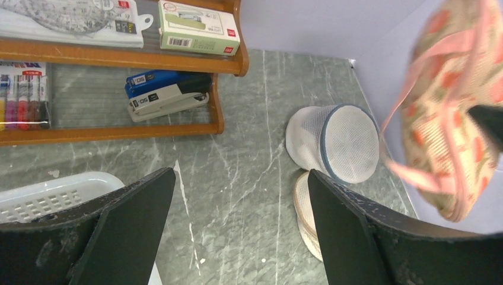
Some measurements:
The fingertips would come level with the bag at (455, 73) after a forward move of 15.4 centimetres.
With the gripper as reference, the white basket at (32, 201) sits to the left.
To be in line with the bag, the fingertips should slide 22.7 centimetres to the right.
